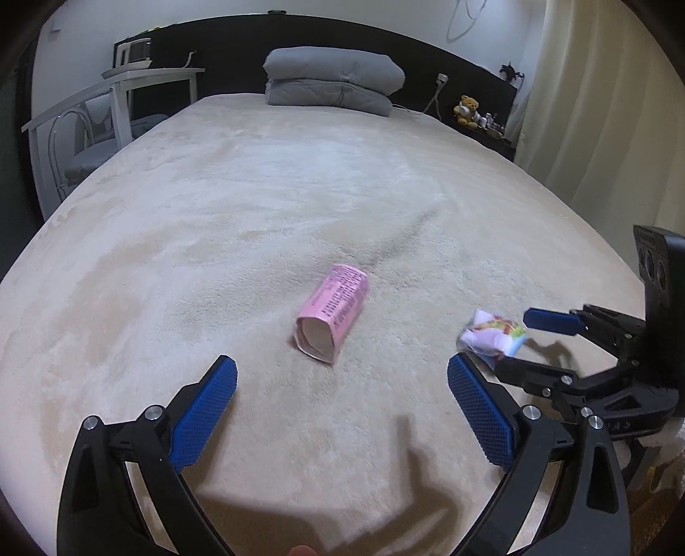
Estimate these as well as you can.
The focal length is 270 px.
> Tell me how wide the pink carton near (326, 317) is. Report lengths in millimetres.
Somewhere near 29 millimetres.
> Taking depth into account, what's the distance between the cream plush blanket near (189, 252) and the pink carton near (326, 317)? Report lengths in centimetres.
Estimated: 14.5 centimetres.
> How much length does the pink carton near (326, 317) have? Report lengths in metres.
Maybe 0.065 metres.
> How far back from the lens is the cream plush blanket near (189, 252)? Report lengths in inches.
7.8 inches from the camera.
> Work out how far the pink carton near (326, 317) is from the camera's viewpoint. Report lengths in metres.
That's 0.142 metres.
